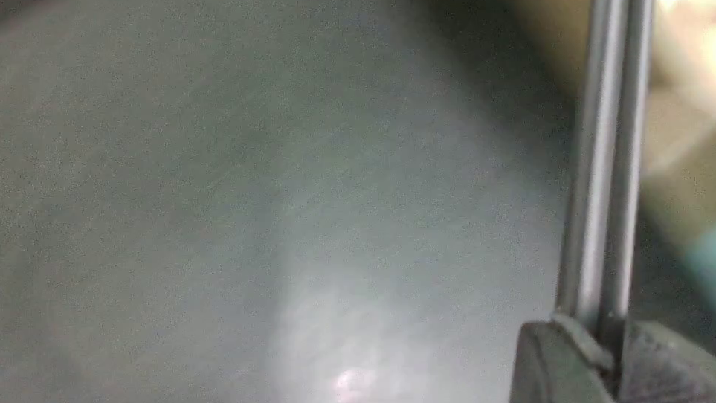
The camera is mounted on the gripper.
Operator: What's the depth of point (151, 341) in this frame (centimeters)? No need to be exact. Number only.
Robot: 25
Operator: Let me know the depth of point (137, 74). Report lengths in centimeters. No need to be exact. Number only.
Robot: 27
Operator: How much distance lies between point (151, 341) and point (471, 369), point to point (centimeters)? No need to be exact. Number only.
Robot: 13
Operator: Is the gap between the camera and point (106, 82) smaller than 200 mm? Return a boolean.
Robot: False
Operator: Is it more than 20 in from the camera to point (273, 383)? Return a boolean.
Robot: False
